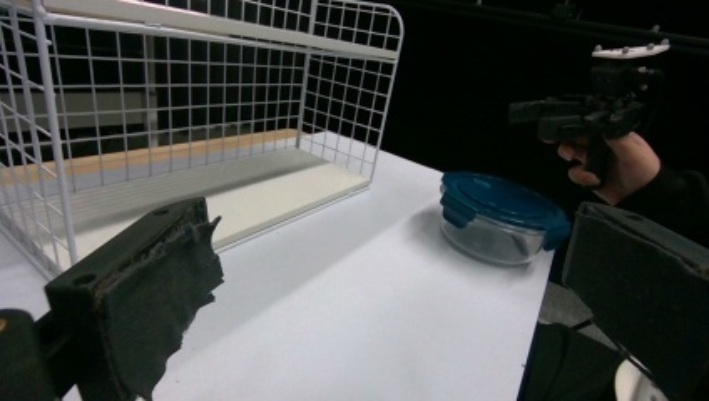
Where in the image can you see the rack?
(208, 107)

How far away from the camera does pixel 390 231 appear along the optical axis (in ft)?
1.480

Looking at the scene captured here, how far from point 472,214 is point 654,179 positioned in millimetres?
233

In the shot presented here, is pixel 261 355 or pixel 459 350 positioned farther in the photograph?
pixel 459 350

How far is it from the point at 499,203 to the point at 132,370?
0.415 meters

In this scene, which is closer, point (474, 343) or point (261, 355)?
point (261, 355)

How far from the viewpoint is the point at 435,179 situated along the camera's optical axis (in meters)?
0.664

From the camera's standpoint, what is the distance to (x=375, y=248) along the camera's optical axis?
1.331 ft

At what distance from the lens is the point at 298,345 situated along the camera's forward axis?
0.861ft

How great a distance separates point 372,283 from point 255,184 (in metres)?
0.209

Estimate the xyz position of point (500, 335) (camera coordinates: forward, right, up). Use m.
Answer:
(0.312, 0.126, -0.116)

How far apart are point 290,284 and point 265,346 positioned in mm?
72

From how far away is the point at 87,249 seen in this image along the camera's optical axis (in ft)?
0.950

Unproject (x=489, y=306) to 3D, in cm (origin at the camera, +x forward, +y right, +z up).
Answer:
(34.7, 12.9, -10.1)

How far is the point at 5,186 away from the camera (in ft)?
1.159

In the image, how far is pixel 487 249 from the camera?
0.416 meters

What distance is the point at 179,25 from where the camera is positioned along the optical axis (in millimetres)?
233

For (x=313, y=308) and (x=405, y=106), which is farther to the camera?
(x=405, y=106)
